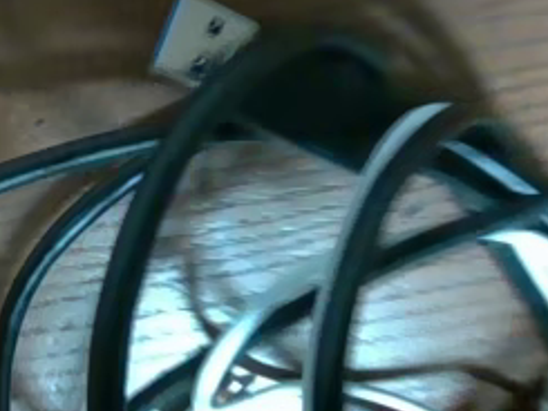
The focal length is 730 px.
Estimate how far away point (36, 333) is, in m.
0.145
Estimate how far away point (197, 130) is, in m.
0.107
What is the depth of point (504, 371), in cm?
15.3
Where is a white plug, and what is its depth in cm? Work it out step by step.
Location: (206, 30)
Edges: (165, 27), (227, 58)
Apparent size = sqrt((227 - 165)^2 + (58 - 27)^2) = 69 px
Real size: about 1.0 cm
Distance = focal length * real size / apparent size = 730 * 1.0 / 69 = 10.6 cm
